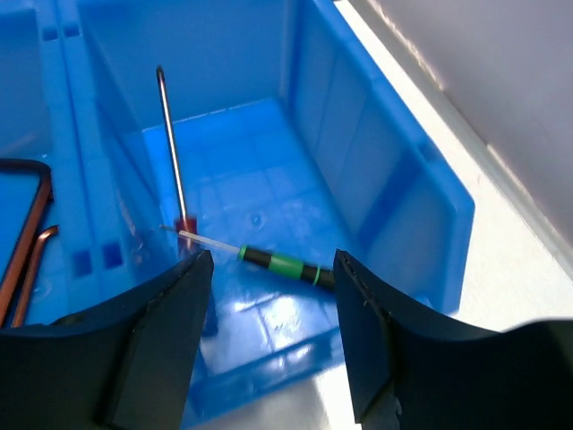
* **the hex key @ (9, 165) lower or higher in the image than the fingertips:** higher
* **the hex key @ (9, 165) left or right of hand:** left
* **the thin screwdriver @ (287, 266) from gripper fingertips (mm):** 77
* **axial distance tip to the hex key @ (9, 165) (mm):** 115
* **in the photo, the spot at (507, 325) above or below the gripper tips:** below
